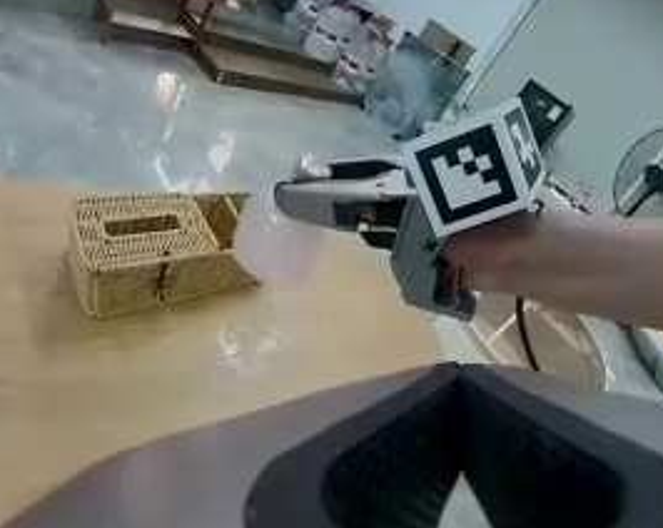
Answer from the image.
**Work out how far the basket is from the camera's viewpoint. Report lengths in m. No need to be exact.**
0.52m

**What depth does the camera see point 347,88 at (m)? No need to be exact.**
3.14m

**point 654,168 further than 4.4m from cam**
No

